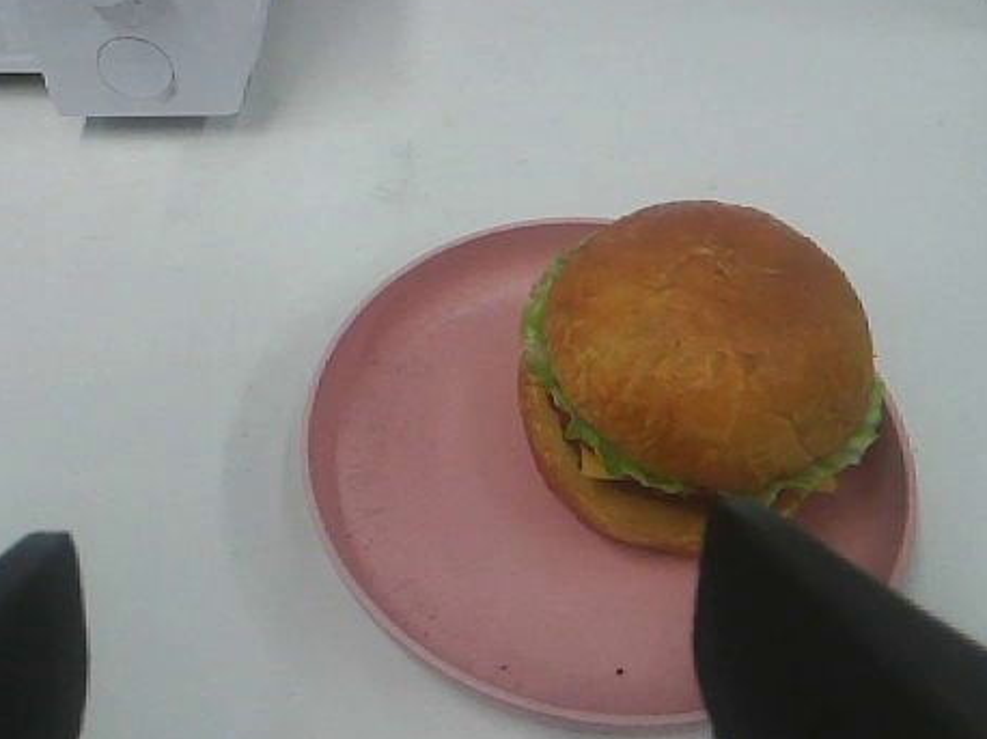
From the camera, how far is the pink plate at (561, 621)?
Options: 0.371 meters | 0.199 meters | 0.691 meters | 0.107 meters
0.371 meters
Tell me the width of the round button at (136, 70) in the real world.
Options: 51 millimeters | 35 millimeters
35 millimeters
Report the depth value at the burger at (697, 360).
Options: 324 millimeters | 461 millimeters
324 millimeters
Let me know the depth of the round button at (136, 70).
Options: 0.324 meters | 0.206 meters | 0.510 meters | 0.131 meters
0.510 meters
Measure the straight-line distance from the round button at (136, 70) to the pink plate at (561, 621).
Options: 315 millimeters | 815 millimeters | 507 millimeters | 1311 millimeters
315 millimeters
